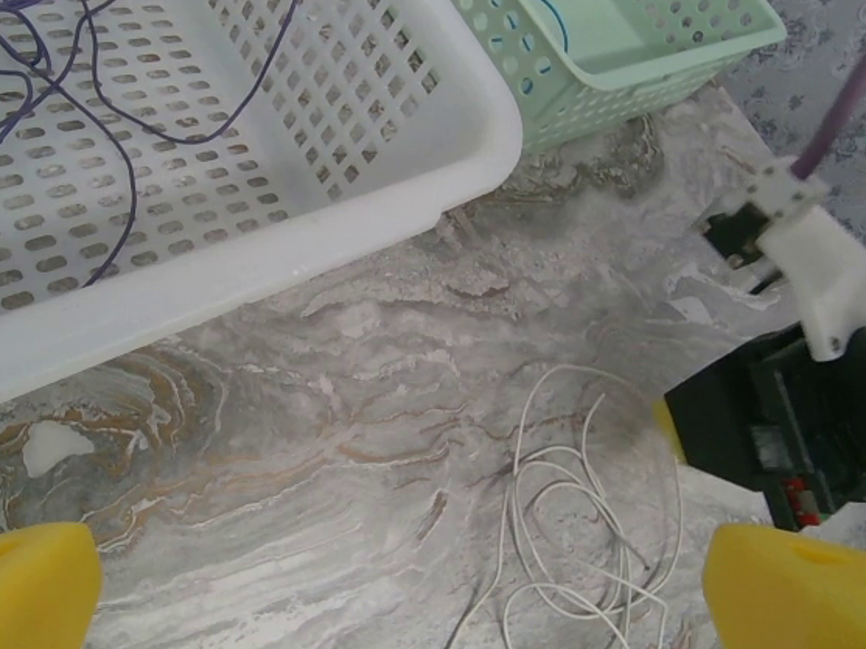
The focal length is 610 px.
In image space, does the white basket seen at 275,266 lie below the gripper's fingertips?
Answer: No
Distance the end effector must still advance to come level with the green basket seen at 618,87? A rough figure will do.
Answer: 10 in
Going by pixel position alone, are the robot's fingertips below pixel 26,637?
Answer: No
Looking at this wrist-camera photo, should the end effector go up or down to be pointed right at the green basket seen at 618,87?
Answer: Up
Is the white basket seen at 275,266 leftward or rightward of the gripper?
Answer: Left
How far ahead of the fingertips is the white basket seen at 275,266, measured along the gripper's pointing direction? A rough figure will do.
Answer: 3 in
